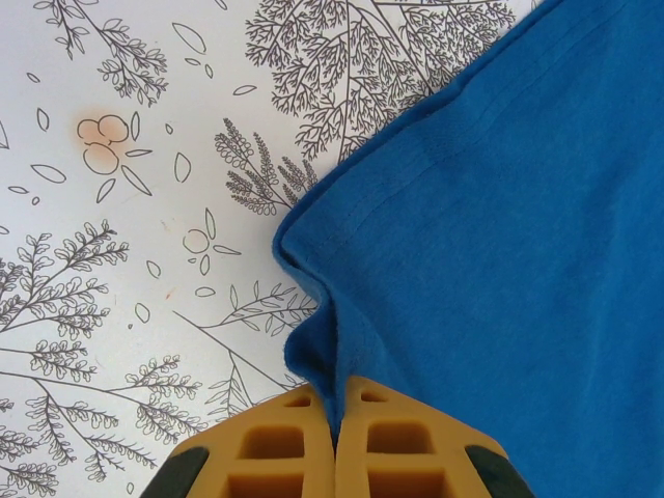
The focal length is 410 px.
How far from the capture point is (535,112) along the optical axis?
0.16 m

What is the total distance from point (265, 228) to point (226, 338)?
0.04m

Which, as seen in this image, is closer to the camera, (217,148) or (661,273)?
(217,148)

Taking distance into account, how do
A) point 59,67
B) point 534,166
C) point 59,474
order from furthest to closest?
point 534,166 > point 59,474 > point 59,67

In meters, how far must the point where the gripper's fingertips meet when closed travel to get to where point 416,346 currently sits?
0.08

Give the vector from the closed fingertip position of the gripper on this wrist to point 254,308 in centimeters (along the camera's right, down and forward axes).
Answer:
(-2.8, -1.4, 5.3)

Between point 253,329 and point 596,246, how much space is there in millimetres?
156

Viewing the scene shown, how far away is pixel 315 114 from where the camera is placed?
0.14 m

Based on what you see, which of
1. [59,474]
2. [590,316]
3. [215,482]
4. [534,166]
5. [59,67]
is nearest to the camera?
[215,482]

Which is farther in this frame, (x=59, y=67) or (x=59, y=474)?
(x=59, y=474)

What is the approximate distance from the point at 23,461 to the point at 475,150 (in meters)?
0.19

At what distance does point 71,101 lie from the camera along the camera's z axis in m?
0.12

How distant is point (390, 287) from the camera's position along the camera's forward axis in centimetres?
15.7

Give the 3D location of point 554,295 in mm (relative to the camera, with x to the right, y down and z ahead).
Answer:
(103, 21, 184)

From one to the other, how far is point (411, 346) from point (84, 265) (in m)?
0.12

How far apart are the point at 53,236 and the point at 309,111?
89 mm

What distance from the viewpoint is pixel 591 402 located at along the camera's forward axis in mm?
207

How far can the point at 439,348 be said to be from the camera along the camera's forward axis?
6.72 inches

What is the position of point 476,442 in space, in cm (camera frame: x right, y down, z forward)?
(2.4, 3.1, 6.4)

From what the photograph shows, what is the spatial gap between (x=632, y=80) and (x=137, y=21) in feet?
0.64

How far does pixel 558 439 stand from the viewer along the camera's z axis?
0.20 metres

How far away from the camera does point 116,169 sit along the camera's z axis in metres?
0.12

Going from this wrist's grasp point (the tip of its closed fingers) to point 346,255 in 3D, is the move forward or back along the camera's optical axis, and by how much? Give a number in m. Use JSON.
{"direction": "forward", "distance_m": 0.056}

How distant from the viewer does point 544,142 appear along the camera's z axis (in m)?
0.17

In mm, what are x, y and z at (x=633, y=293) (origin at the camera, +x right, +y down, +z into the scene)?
(153, 22, 202)

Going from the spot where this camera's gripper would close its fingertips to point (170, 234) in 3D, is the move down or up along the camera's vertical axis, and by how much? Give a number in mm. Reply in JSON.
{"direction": "up", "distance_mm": 39}

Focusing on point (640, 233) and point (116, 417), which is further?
point (640, 233)
